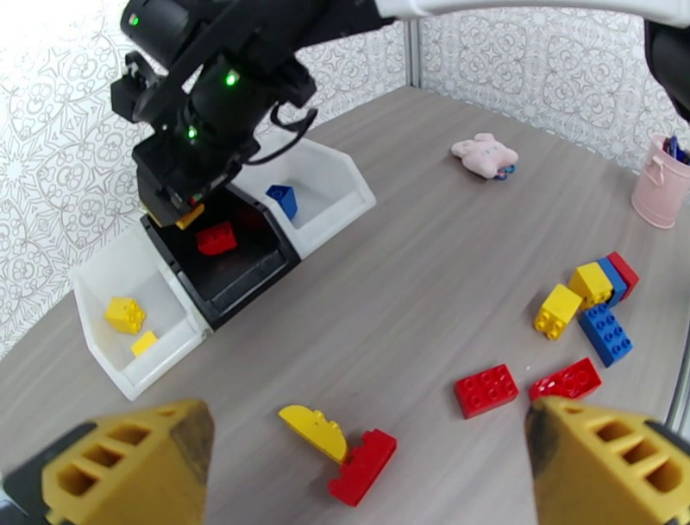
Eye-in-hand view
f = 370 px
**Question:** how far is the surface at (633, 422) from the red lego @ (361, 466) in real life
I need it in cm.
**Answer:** ~21.3 cm

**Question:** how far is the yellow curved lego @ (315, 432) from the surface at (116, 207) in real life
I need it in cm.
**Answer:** ~46.8 cm

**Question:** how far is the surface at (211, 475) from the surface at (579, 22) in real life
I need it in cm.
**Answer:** ~85.1 cm

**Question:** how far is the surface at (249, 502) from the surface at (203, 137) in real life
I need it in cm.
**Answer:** ~28.6 cm

